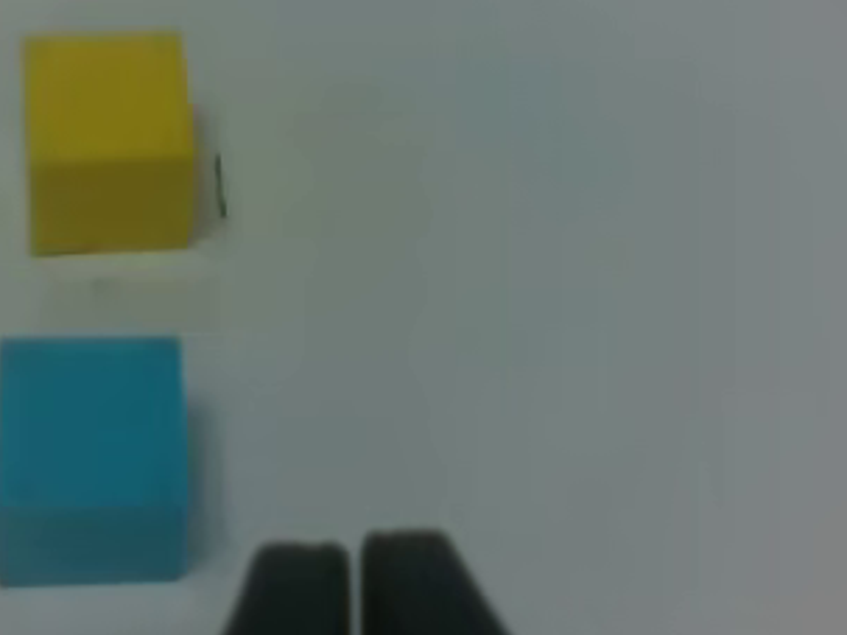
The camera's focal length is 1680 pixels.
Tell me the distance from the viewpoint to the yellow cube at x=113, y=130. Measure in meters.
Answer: 0.389 m
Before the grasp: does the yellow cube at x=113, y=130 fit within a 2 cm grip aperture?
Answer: No
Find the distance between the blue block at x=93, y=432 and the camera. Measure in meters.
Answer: 0.342 m
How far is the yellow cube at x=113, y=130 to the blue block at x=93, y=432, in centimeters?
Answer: 7.9 cm
